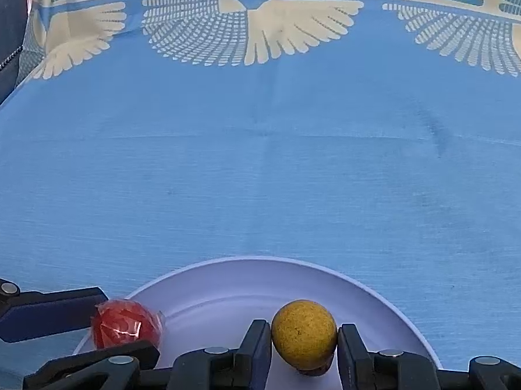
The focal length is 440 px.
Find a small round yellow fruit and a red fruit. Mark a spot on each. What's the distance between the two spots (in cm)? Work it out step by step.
Small round yellow fruit: pixel (303, 330), depth ≈ 13.6 cm
Red fruit: pixel (119, 322), depth ≈ 16.0 cm
Difference across the image ≈ 7.4 cm
Depth difference = 16.0 - 13.6 = 2.4 cm
Total distance = √(difference across the image² + depth difference²) = √(7.4² + 2.4²) = 7.8 cm
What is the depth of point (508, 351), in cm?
21.9
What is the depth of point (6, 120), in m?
0.38
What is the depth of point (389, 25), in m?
0.44
